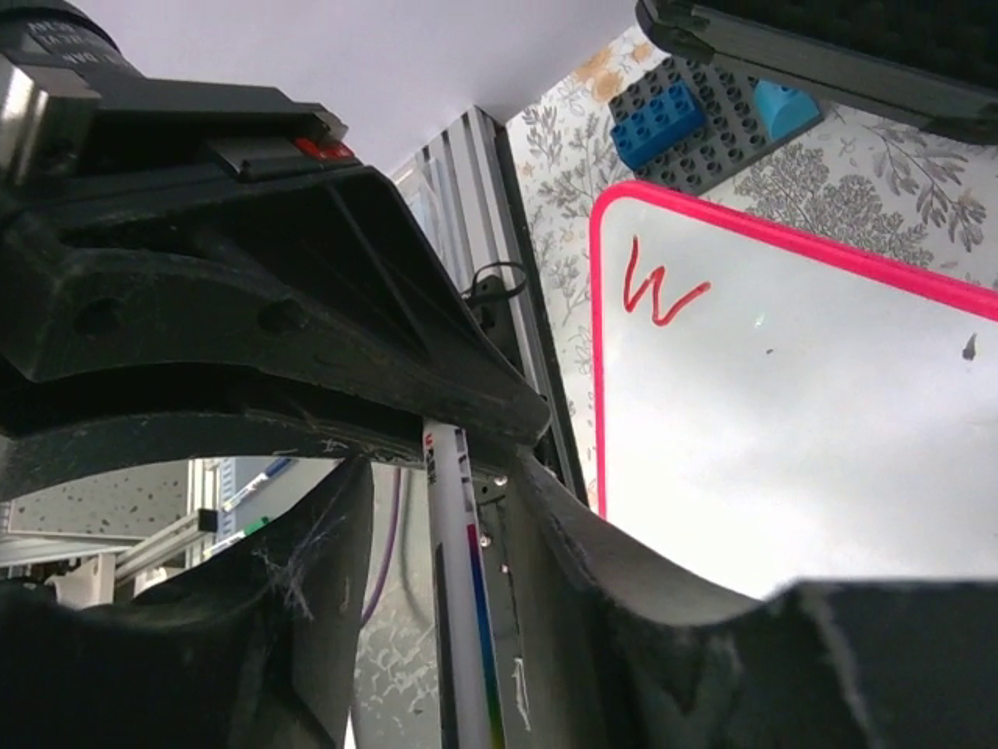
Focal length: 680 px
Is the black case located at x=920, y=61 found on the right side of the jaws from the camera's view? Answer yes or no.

Yes.

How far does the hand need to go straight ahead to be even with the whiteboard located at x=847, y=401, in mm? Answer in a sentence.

Moving straight along its axis, the tool tip reaches the level of the whiteboard located at x=847, y=401 after 49 mm.

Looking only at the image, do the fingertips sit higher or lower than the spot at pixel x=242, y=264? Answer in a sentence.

The fingertips are lower in the image.

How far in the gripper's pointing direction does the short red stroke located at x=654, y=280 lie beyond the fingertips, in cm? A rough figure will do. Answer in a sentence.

Projected onto the approach axis, the distance from the fingertips to the short red stroke located at x=654, y=280 comes to 12 cm.

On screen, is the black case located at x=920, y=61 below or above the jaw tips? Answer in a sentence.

The black case located at x=920, y=61 appears above the jaw tips in the photo.

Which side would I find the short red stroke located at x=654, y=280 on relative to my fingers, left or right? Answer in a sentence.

With the gripper as reference, the short red stroke located at x=654, y=280 sits to the right.

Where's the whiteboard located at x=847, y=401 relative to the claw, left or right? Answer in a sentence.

To reach the whiteboard located at x=847, y=401, the hand has to go right.

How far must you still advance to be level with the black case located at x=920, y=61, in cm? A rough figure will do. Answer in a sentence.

In the gripper's forward direction, the gap from the tips to the black case located at x=920, y=61 measures 24 cm.

